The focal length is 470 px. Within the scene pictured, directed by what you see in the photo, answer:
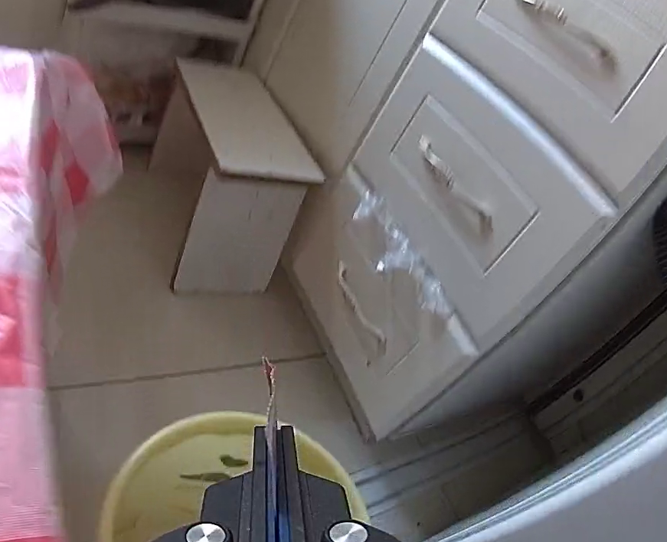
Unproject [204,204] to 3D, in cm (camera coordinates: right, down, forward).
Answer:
(-17.7, -9.6, 63.9)

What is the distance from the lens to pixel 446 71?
0.523 meters

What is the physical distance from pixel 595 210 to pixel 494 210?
11.9cm

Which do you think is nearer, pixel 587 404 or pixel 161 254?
pixel 161 254

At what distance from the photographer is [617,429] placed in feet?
2.721

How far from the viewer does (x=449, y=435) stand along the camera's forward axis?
817mm

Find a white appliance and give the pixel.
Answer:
[649,513]

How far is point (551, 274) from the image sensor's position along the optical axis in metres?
0.434

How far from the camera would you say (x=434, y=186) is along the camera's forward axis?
1.802 feet

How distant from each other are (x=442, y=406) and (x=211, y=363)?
346 millimetres

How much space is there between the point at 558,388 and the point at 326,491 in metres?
0.995

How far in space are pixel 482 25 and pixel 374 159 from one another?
23.9 cm

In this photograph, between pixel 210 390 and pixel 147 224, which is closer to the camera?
pixel 210 390

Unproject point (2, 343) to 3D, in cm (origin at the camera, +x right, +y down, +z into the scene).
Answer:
(-12.5, 2.5, 14.6)

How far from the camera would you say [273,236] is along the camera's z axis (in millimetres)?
750

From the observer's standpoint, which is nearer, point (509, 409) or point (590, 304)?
point (590, 304)

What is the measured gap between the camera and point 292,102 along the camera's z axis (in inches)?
31.19

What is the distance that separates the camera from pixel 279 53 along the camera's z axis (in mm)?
821

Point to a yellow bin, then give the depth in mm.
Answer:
(144, 467), 310 mm
